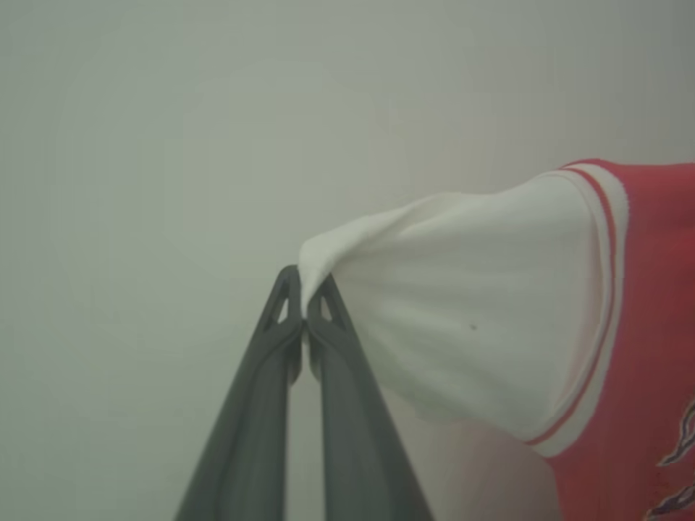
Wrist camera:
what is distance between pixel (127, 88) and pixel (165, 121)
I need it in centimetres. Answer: About 4.0 centimetres, straight-line.
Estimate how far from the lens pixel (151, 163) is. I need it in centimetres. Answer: Somewhere near 29.2 centimetres.
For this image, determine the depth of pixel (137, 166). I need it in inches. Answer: Pixel (137, 166) sits about 11.3 inches away.
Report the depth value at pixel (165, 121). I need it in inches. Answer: About 11.4 inches.
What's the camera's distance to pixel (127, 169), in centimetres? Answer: It's roughly 28.6 centimetres from the lens.
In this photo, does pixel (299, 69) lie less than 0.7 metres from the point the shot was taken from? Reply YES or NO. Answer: YES
